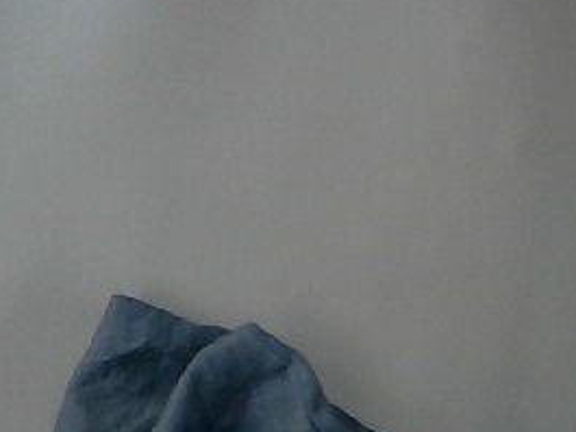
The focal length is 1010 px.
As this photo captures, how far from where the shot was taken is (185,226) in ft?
1.00

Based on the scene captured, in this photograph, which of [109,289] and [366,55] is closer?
[109,289]

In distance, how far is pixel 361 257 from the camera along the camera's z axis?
12.48 inches

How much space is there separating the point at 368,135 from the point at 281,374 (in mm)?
87

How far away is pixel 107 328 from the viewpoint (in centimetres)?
28.5

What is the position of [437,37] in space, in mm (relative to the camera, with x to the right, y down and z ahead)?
(51, -60, 352)

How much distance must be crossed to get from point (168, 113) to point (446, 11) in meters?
0.11

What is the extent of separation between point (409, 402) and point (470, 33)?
0.13 m

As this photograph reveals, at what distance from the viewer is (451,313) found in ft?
1.04

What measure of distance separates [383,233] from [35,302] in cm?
11.0

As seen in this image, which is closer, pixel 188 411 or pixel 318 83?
pixel 188 411

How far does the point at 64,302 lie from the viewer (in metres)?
0.29

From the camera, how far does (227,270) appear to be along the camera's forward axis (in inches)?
11.99

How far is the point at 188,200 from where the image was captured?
30.9 centimetres

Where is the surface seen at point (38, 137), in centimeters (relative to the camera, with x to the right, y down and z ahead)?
(-7.4, -2.3, 30.2)

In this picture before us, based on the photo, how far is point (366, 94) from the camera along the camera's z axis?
0.34 metres

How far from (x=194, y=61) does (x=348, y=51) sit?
53 millimetres

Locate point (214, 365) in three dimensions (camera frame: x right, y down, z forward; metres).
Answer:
(-0.021, 0.042, 0.284)

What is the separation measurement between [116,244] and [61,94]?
0.161ft

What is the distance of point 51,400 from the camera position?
0.28 metres
